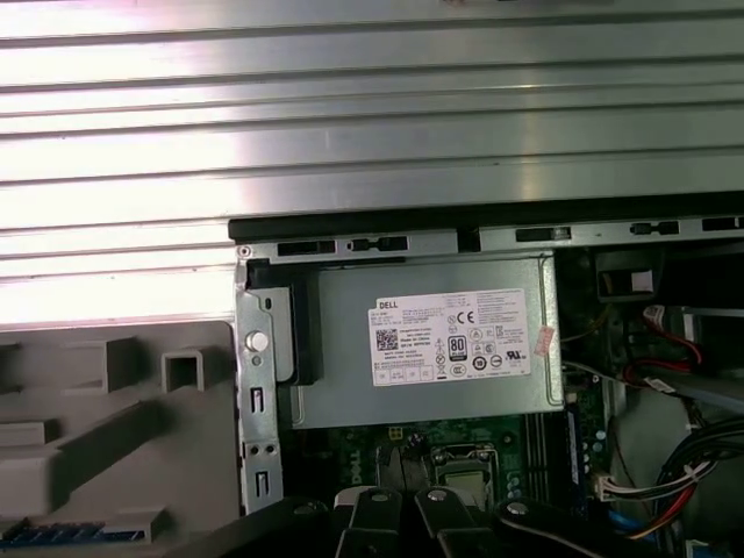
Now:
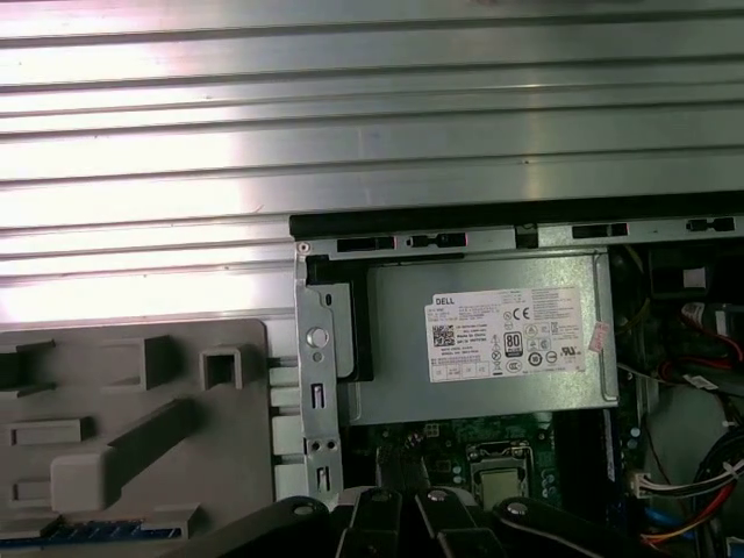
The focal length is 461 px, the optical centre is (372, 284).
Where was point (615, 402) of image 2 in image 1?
[561, 406]
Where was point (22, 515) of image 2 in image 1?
out of view
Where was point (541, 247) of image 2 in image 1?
[484, 250]
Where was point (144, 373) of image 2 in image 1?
[106, 376]
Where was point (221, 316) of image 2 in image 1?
[188, 318]
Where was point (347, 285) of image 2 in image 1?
[286, 289]
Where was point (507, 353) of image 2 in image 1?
[451, 357]
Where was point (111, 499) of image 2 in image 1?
[58, 502]
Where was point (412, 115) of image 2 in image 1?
[379, 117]
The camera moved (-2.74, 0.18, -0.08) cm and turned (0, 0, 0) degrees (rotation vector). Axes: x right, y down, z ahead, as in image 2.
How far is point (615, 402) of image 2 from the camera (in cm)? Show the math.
Same point in image 1: (561, 406)
Lens distortion: small
With the camera's turn undone = (561, 406) rotated by (0, 0, 0) degrees = (561, 406)
Shift in x = 561 - 615 = -54 px
Pixels from centre = 561 - 372 = 189 px
Depth = (focal length * move right - pixels from centre * move ahead) / shift = (461 * (-2.74) - 189 * (-0.08)) / (-54) = (-1263.14 - (-15.12)) / (-54) = -1248.02 / (-54) = 23.1 cm
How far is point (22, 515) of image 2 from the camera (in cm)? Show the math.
Same point in image 1: out of view, so can't triangulate
Depth ≈ 36.0 cm
